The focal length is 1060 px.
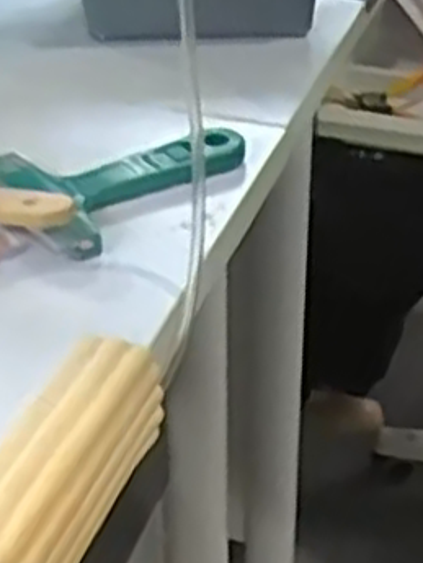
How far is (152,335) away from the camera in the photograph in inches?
19.24

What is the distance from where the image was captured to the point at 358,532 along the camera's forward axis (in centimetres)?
139.5

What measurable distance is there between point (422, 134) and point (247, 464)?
33.1cm

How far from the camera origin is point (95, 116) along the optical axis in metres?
0.65

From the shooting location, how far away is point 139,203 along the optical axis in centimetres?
56.9

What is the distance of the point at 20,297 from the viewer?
50.6cm

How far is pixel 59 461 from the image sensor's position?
0.41 meters

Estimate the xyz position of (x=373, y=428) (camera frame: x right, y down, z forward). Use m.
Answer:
(0.220, 0.200, 1.432)

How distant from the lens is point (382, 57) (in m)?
1.11

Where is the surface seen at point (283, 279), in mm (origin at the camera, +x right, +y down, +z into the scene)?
(57, -1, 836)

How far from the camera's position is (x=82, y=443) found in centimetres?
42.6

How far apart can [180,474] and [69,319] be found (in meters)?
0.23

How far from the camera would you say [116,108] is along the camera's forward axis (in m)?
0.66

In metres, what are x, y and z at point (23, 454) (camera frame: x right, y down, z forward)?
(-0.072, 0.067, 0.412)
